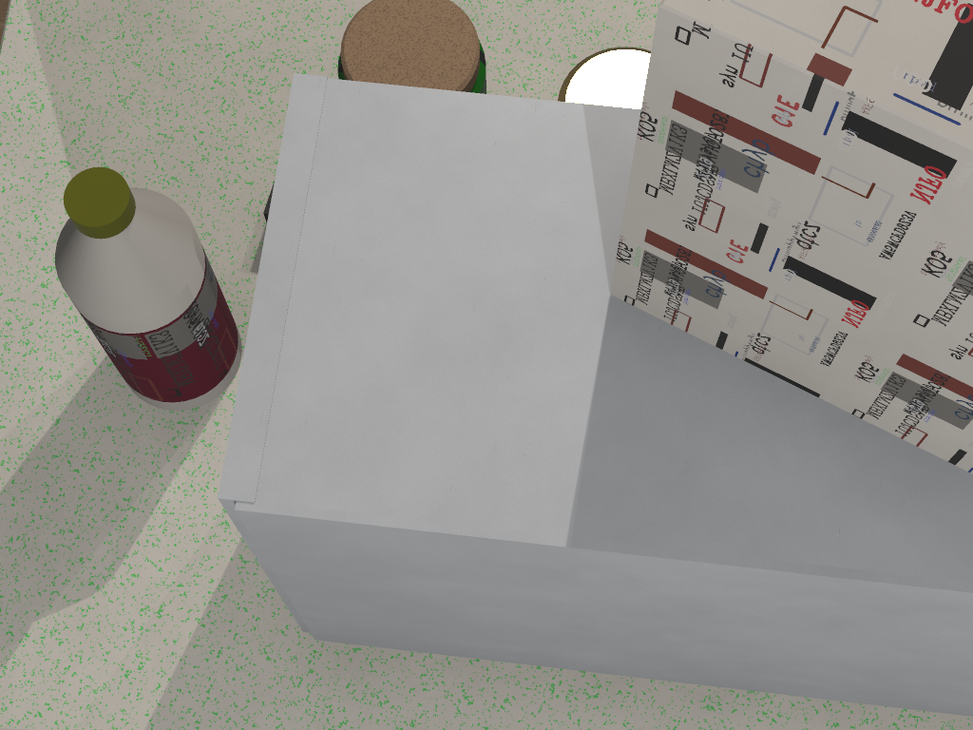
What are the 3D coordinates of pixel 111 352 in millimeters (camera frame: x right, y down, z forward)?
(-195, -7, 834)

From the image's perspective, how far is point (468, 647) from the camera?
830mm

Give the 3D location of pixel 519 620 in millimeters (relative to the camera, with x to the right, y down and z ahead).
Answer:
(15, 118, 743)

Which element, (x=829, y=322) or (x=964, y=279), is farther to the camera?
(x=829, y=322)

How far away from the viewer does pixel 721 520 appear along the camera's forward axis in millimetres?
600

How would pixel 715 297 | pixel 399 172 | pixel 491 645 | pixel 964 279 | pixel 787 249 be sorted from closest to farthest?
pixel 964 279 → pixel 787 249 → pixel 715 297 → pixel 399 172 → pixel 491 645

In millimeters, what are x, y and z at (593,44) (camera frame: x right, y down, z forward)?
(66, -197, 986)

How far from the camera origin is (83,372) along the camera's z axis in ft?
3.01

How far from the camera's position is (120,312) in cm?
77.1

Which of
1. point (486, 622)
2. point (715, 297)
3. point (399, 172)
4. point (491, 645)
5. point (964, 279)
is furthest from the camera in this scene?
point (491, 645)

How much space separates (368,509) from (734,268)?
16.4 centimetres

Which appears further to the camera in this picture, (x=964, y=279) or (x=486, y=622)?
(x=486, y=622)

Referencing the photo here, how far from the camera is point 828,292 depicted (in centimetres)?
53.4

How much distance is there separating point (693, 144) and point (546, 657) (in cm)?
40.2

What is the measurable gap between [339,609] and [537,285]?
22.3 centimetres

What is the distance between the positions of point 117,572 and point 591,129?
39.0 cm

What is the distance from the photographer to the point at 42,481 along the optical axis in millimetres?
894

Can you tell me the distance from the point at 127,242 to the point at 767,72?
0.39 metres

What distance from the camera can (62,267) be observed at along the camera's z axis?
0.77 m

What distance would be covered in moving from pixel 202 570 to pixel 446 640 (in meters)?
0.15

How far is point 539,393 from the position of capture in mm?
617

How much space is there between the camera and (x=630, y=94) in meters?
0.85
